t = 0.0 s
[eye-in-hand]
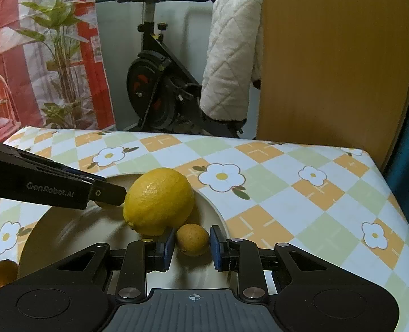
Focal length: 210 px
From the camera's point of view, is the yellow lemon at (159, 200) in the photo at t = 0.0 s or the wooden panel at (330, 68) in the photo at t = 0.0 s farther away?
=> the wooden panel
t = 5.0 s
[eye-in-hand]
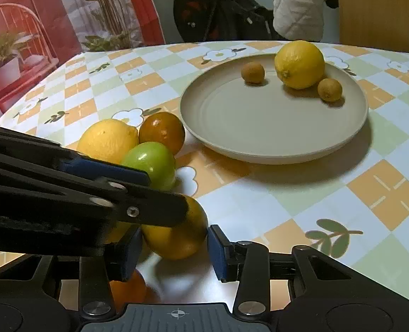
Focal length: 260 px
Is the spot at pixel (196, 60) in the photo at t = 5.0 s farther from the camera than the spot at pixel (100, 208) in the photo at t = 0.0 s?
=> yes
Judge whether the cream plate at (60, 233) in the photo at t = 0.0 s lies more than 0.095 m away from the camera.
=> yes
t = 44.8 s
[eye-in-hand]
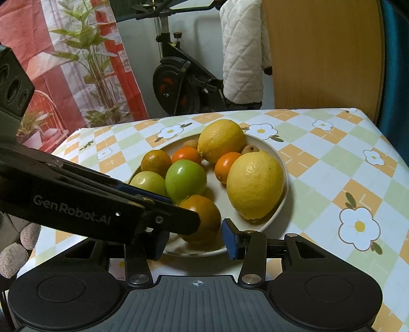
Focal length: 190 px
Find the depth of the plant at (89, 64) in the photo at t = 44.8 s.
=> roughly 0.771 m
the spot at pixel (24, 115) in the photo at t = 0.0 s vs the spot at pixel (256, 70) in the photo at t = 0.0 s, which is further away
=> the spot at pixel (24, 115) in the photo at t = 0.0 s
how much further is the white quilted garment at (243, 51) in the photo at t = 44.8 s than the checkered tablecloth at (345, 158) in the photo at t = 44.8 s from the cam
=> roughly 0.332 m
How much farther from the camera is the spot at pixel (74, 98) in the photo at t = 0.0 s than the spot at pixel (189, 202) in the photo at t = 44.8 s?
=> 0.719 m
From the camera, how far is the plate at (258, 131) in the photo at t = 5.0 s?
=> roughly 0.250 m
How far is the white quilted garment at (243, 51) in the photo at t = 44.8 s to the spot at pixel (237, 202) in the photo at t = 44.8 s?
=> roughly 0.612 m
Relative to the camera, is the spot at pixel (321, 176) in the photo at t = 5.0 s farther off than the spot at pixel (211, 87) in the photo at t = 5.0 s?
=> no
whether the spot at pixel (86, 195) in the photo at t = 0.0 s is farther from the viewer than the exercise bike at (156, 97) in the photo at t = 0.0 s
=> no
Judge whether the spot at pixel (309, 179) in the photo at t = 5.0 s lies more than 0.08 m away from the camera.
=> yes
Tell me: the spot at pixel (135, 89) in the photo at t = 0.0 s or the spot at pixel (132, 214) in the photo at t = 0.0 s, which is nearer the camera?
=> the spot at pixel (132, 214) in the photo at t = 0.0 s
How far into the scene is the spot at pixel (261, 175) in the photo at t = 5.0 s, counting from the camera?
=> roughly 0.216 m
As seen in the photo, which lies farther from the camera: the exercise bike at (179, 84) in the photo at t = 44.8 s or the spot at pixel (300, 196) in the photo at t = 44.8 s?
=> the exercise bike at (179, 84) in the photo at t = 44.8 s
